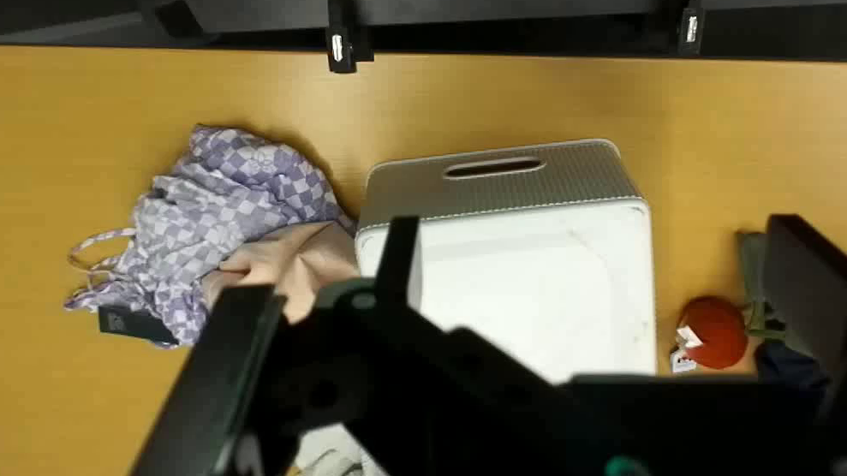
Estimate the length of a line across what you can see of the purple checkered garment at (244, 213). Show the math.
True span ≈ 24.4 cm
Endpoints: (160, 318), (296, 151)
Apparent span = √((296 − 160)² + (318 − 151)²) = 215 px
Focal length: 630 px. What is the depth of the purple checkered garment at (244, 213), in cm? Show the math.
Depth = focal length × true span ÷ apparent span = 630 × 24.4 ÷ 215 = 71.5 cm
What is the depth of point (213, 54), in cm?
66.3
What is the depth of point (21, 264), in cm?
73.5
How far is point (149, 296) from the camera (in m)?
0.73
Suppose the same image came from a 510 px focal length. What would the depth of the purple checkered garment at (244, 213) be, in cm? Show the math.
Depth = focal length × true span ÷ apparent span = 510 × 24.4 ÷ 215 = 57.9 cm
